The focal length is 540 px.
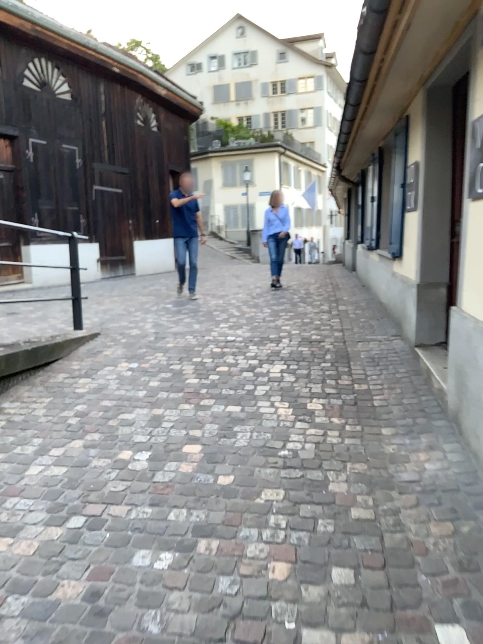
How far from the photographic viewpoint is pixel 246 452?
2.85 m

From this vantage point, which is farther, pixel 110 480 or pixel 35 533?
pixel 110 480

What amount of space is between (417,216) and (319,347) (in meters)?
1.41

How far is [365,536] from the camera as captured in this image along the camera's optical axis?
2.13m

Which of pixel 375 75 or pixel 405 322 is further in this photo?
pixel 405 322

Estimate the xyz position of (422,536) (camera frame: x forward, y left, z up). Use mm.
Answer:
(2102, -711, -862)

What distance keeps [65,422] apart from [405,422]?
2.04 meters

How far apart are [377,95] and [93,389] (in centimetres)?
333

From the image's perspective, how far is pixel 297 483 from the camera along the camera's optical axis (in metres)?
2.53

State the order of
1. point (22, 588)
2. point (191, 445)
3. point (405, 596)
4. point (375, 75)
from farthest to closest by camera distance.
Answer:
point (375, 75) → point (191, 445) → point (22, 588) → point (405, 596)

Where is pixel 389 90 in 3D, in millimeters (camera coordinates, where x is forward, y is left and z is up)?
(4340, -1204, 1807)

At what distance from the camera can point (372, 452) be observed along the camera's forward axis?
9.11 feet

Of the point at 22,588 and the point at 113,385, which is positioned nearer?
the point at 22,588

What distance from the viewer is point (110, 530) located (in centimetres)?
222

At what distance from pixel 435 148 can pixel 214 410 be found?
2521mm

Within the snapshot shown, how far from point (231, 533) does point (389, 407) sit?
153 cm

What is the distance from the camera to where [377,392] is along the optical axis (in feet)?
11.8

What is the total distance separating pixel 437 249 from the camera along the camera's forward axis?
4066 millimetres

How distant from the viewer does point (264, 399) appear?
359cm

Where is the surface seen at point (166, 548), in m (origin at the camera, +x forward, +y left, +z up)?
(2.10, 0.29, -0.91)

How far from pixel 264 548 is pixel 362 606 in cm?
44

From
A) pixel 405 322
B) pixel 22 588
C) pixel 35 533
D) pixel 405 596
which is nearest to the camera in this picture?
pixel 405 596

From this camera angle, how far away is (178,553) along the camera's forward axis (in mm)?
2064
